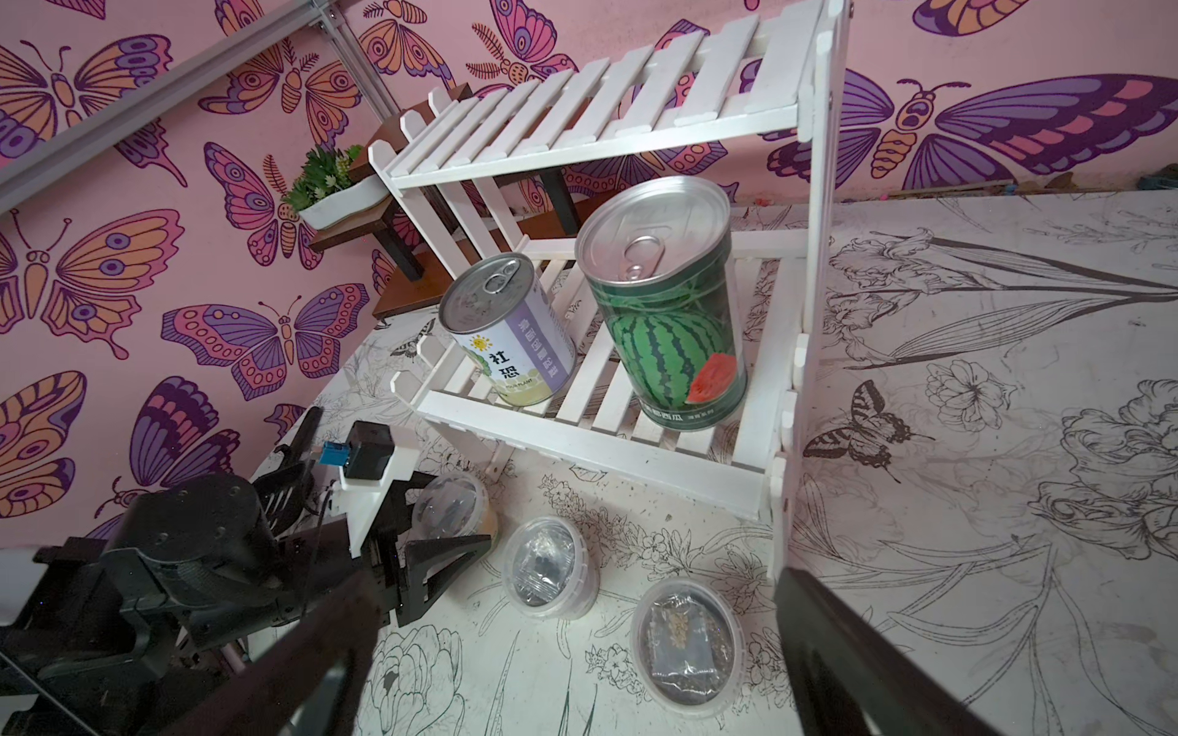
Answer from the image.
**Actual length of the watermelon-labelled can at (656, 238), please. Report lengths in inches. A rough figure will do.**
I make the watermelon-labelled can at (656, 238) about 5 in.

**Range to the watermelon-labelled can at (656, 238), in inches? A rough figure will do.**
8 in, roughly.

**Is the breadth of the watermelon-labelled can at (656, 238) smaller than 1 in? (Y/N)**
N

